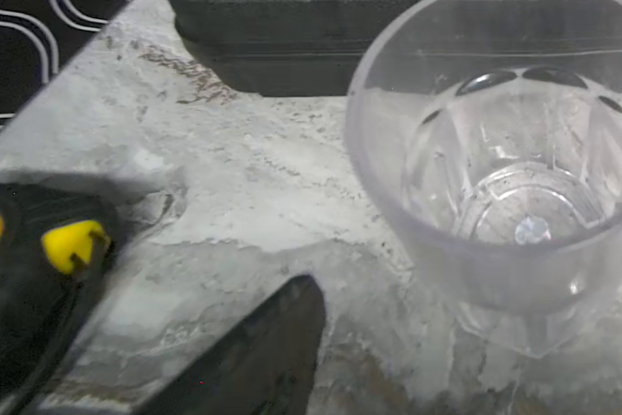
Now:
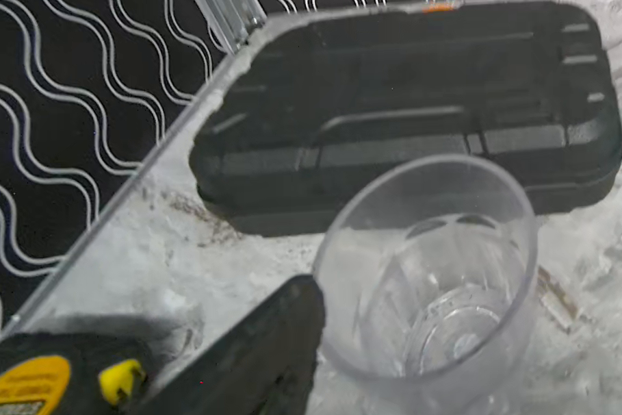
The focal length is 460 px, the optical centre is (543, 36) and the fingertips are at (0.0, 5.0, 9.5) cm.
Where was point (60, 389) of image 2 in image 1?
out of view
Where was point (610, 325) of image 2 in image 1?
out of view
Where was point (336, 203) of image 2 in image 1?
[362, 43]
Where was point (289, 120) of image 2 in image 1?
out of view
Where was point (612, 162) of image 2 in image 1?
out of view
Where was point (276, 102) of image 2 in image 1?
out of view
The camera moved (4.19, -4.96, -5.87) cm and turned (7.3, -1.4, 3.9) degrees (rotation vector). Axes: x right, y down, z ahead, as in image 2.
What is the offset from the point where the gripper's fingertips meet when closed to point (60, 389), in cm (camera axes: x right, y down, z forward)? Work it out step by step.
In image 1: out of view, so can't triangulate
Estimated depth ~ 19.3 cm
Right of the camera ~ -20.3 cm
Down from the camera ~ 13.9 cm
Offset = (right, down, depth) - fingertips = (-20.3, 13.9, 19.3) - (0.0, 5.0, 9.5) = (-20.3, 8.9, 9.8) cm
Between the fingers? no
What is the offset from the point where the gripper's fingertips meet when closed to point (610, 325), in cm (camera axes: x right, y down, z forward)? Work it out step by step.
In image 1: out of view, so can't triangulate
Estimated depth ~ 22.9 cm
Right of the camera ~ 3.3 cm
Down from the camera ~ 13.5 cm
Offset = (right, down, depth) - fingertips = (3.3, 13.5, 22.9) - (0.0, 5.0, 9.5) = (3.3, 8.5, 13.4) cm
Between the fingers? no
